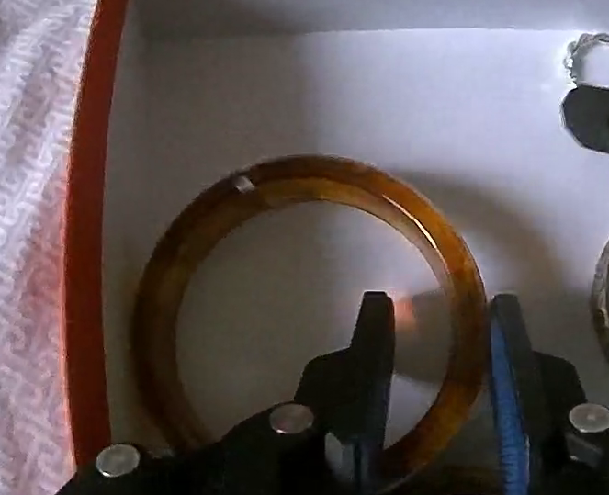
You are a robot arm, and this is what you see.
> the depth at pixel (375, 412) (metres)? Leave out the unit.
0.089
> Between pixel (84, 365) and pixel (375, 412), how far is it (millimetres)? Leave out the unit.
52
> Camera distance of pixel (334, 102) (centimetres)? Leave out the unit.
14.8
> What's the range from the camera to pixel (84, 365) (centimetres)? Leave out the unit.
9.6
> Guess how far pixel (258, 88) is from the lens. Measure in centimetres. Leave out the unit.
14.7
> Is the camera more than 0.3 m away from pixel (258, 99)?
no
